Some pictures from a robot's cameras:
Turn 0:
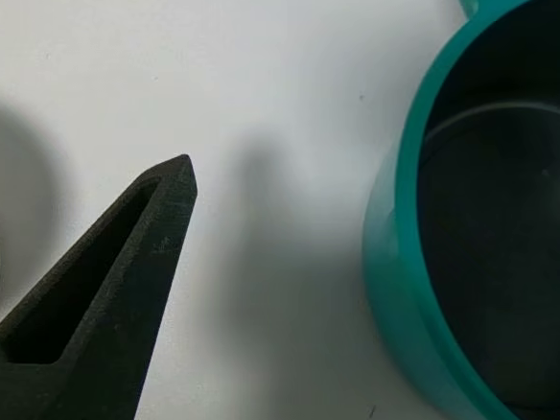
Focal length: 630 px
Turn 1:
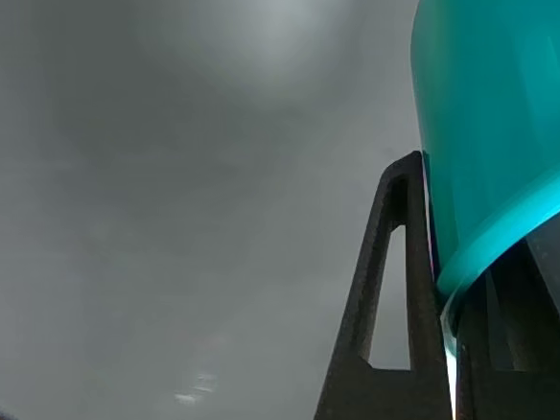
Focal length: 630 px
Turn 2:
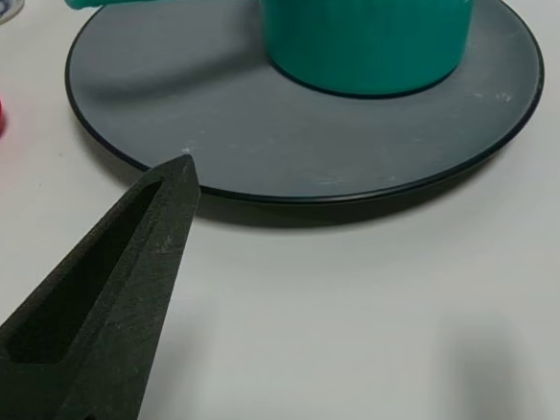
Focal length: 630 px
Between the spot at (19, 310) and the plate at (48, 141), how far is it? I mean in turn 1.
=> 0.036 meters
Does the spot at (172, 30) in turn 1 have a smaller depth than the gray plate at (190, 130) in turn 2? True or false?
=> true
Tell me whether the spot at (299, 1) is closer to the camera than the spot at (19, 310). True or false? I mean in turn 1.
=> false
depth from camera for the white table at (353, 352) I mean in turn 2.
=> 0.205 meters
